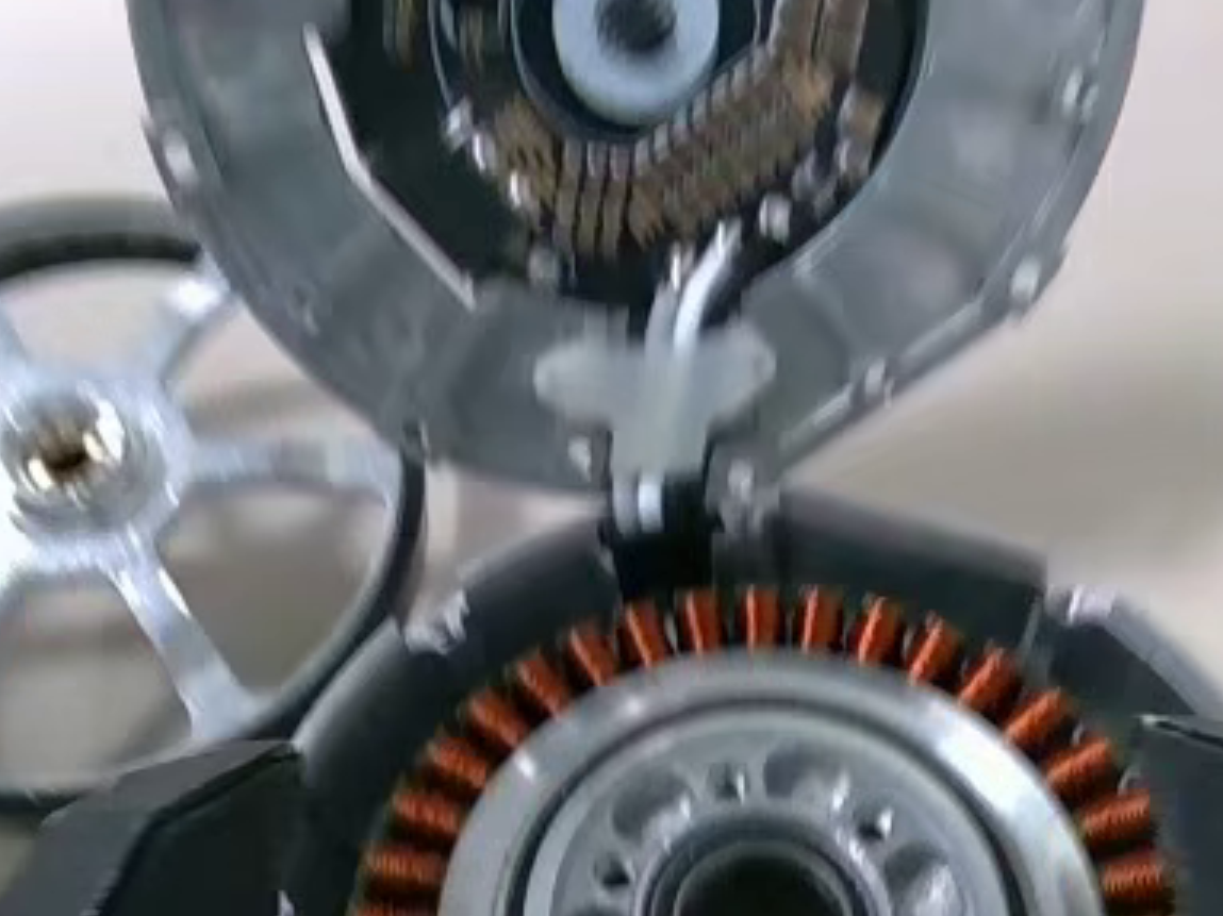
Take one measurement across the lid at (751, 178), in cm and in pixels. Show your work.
Physical size ≈ 8.8 cm
Edges: (167, 178), (1093, 178)
Size in the image = 1093 - 167 = 926 px
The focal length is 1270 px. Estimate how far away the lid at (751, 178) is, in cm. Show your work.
Depth = focal length × physical size / size in the image = 1270 × 8.8 / 926 = 12.1 cm
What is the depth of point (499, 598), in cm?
13.4
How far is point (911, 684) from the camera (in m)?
0.126
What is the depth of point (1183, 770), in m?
0.097
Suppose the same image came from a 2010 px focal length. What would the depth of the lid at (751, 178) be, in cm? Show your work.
Depth = focal length × physical size / size in the image = 2010 × 8.8 / 926 = 19.1 cm
